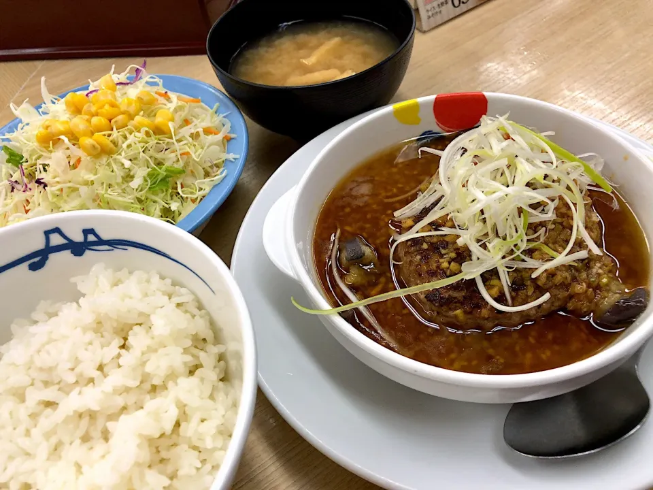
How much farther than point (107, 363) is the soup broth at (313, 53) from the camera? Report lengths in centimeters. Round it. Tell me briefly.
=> About 18 centimeters.
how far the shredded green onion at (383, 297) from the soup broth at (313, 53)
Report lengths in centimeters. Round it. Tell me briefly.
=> Roughly 22 centimeters.
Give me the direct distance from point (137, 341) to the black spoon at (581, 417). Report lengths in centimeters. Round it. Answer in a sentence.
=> That's roughly 17 centimeters.
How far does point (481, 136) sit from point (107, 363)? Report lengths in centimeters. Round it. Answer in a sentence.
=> It comes to 18 centimeters.
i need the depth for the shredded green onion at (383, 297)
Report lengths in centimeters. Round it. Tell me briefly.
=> About 26 centimeters.
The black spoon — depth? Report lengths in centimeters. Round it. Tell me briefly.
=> Roughly 24 centimeters.
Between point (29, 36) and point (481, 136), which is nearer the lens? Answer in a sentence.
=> I'd say point (481, 136).
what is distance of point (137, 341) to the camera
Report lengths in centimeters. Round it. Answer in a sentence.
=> The depth is 24 centimeters.
